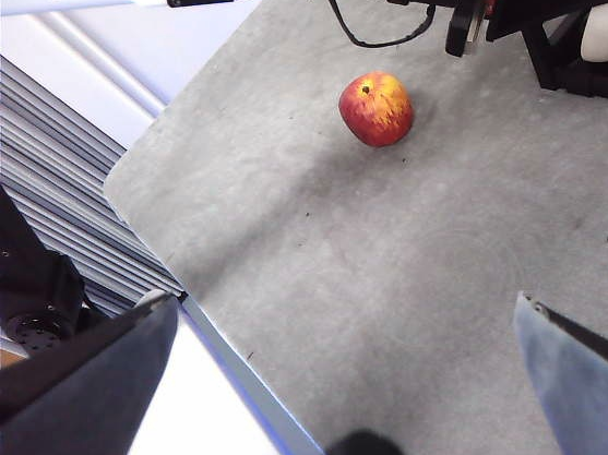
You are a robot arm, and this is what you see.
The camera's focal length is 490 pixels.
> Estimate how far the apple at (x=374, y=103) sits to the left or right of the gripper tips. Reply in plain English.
The TCP must translate sideways to align with the apple at (x=374, y=103), by 0.7 in right.
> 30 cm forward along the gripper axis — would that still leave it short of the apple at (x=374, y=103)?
yep
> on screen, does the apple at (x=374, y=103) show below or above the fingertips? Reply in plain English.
The apple at (x=374, y=103) appears above the fingertips in the shot.
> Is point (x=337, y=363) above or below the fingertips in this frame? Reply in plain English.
In the frame, point (x=337, y=363) is below the fingertips.
